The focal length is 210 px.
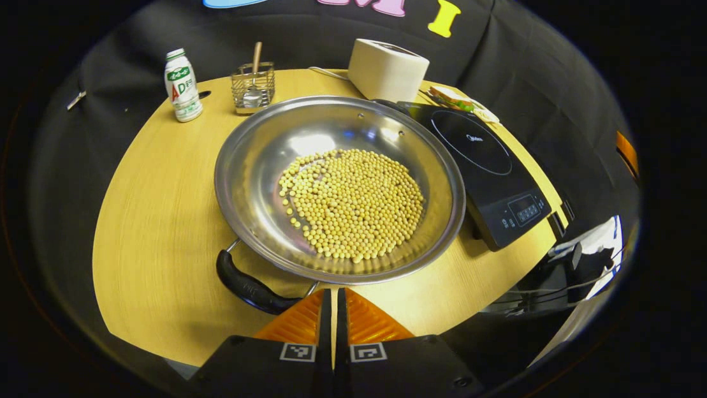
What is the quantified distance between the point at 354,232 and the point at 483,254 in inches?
7.83

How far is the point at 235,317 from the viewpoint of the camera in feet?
0.484

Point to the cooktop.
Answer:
(487, 168)

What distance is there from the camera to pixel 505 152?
338 mm

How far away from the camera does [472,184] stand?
25.2cm

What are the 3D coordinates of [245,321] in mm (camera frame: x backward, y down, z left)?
(-148, 141, 104)

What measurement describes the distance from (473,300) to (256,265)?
270mm

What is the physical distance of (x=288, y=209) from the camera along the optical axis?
22.0 cm

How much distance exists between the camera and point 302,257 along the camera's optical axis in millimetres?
180

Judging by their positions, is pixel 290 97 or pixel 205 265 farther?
pixel 290 97

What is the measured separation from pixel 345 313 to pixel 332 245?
0.107 meters

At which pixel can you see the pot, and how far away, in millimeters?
(339, 184), 254 millimeters

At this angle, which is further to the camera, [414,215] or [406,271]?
[414,215]

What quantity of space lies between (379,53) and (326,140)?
11.15 inches

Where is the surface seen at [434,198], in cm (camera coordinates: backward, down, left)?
(-24.3, 0.0, -10.2)

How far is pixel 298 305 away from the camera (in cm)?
10.7

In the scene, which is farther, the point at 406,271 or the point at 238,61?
the point at 238,61

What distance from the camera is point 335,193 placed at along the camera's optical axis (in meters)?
0.245

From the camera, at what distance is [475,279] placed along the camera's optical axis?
22.0 cm
